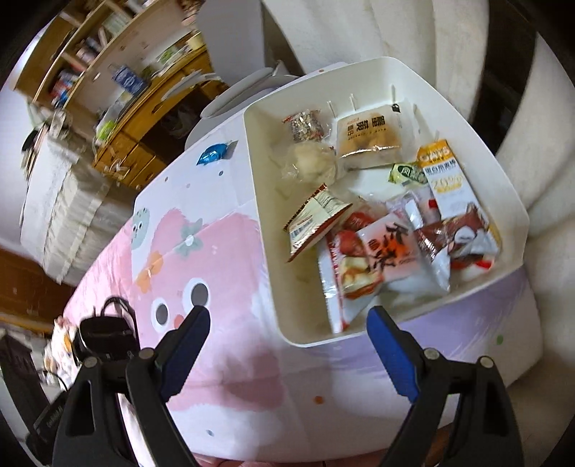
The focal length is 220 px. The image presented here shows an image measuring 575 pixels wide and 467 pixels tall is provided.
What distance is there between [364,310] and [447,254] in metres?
0.09

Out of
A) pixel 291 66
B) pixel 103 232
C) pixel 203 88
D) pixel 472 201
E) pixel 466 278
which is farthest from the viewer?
pixel 103 232

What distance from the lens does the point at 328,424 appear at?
0.20m

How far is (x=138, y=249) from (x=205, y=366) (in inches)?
13.13

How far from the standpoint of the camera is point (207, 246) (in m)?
0.34

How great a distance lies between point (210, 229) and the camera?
13.88 inches

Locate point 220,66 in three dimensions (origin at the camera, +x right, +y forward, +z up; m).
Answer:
(-0.291, 0.666, 0.765)

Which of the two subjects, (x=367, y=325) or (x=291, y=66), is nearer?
(x=367, y=325)

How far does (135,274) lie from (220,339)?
0.30 meters

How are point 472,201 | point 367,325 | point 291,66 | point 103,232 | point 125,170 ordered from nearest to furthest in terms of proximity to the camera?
1. point 367,325
2. point 472,201
3. point 291,66
4. point 125,170
5. point 103,232

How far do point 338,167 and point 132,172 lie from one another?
56.79 inches

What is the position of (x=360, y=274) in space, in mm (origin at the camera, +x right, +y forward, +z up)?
(55, 164, -21)

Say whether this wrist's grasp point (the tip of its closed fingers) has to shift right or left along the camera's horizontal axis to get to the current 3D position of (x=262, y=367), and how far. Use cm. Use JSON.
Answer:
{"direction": "left", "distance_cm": 3.5}

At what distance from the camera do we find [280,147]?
1.073 ft

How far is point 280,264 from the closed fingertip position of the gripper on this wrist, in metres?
0.07

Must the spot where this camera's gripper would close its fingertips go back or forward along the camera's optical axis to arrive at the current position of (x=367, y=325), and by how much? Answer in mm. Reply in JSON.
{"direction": "back", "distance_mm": 20}

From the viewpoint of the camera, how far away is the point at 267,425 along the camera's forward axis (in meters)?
0.23

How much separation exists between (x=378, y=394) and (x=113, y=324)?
818 mm

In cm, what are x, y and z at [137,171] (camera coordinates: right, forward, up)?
(-99.7, 113.4, 49.5)

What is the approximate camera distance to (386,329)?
0.290 feet

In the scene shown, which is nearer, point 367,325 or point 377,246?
point 367,325

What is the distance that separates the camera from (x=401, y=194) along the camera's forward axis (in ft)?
0.73

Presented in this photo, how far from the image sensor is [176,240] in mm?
383

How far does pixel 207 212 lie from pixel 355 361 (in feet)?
1.07

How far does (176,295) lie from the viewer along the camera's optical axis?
0.35 m

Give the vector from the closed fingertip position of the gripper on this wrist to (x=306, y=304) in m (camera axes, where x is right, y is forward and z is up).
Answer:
(0.016, 0.076, -0.019)

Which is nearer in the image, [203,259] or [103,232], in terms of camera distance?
[203,259]
